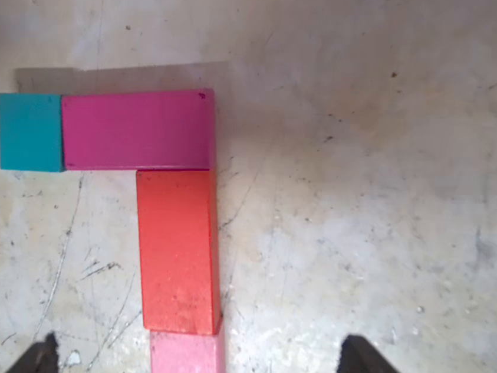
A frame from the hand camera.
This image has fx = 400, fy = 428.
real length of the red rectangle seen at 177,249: 6.2 centimeters
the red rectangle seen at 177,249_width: 3.2 centimeters
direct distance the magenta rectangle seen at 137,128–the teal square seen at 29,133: 4.9 centimeters
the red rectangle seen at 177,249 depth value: 16.0 centimeters
